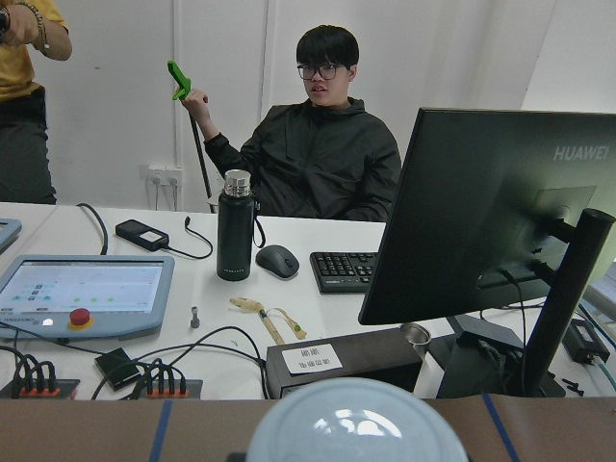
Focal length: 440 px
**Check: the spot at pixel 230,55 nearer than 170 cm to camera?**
no

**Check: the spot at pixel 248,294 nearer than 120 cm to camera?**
yes

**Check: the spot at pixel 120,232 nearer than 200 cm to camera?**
yes

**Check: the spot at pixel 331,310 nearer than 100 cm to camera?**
yes

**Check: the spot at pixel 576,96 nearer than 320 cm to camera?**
yes

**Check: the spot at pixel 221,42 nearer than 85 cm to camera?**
no

